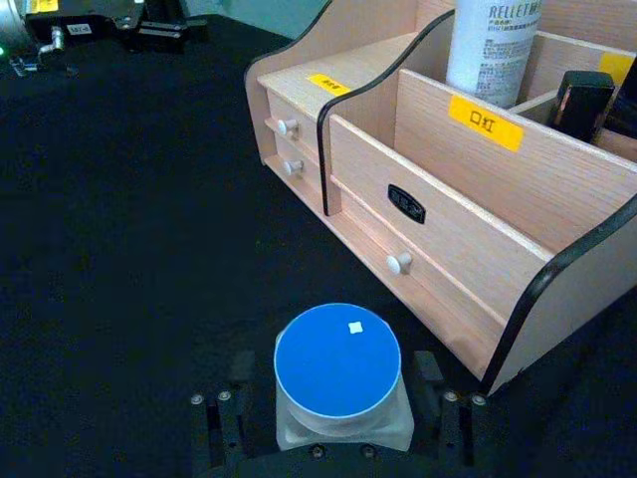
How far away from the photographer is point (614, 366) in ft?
0.686

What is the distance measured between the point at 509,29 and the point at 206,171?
27.8 cm

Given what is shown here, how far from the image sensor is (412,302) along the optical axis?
243 mm

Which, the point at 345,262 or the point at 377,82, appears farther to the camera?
the point at 345,262

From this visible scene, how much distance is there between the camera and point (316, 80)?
0.312m

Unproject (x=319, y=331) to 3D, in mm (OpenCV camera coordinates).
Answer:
(2, 40, 170)

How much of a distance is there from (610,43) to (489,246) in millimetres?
184

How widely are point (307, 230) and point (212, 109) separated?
0.262m

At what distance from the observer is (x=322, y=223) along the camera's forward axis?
316mm

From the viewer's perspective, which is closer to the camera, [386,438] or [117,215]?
[386,438]

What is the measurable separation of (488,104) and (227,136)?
0.957 feet

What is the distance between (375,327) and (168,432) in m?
0.127

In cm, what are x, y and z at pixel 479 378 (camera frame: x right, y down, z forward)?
(8.7, 7.5, 20.9)

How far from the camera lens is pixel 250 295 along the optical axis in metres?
0.268

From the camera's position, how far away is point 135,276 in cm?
28.8

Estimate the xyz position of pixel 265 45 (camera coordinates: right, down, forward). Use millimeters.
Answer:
(-84, -322, 648)

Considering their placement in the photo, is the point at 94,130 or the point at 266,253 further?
the point at 94,130

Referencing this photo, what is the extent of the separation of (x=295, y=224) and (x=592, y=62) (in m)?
0.216

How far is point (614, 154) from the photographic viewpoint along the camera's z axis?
169 millimetres

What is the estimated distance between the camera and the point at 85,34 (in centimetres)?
35.0

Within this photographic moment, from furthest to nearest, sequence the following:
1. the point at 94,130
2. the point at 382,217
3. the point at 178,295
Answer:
1. the point at 94,130
2. the point at 178,295
3. the point at 382,217

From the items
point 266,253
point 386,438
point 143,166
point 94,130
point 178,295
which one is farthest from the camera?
point 94,130

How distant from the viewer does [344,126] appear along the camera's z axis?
23.9 cm
